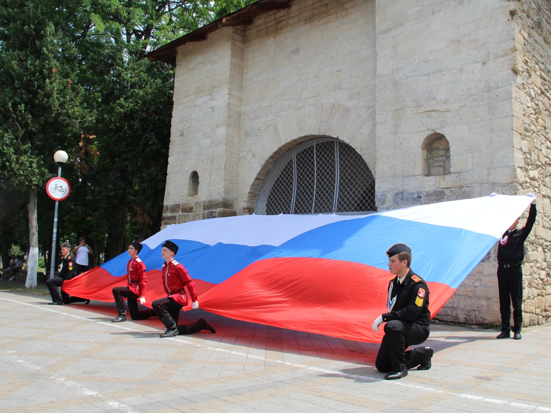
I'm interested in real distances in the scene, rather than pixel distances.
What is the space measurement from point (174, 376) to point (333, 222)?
3.67 metres

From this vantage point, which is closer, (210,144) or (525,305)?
(525,305)

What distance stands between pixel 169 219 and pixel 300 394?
1005cm

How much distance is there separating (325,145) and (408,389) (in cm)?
774

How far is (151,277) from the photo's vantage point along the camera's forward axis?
868 centimetres

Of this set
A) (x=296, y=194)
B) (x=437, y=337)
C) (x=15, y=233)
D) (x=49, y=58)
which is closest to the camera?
(x=437, y=337)

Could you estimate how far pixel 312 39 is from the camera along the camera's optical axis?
37.1 ft

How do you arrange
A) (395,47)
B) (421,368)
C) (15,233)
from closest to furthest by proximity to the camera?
(421,368), (395,47), (15,233)

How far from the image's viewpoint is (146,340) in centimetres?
613

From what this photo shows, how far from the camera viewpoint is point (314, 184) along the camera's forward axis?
11.1 m

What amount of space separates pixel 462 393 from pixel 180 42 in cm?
1193

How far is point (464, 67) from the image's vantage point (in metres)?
8.16

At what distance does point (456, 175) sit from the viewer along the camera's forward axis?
8.03 metres

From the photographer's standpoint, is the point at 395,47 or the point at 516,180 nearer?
the point at 516,180

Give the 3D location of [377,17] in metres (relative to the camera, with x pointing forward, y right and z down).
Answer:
(9.46, 2.00, -3.70)

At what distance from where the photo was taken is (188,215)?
1270 cm

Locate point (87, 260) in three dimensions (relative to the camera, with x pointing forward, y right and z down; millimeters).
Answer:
(12765, -4887, 1399)

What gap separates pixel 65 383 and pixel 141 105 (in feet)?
40.0

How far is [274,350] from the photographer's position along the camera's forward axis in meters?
5.63

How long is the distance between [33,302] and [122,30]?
11.1m

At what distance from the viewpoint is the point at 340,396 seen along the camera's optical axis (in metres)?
3.63

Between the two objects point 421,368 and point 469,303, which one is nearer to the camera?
point 421,368

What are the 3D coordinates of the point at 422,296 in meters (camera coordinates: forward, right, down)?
(4.35, 1.33, 0.81)
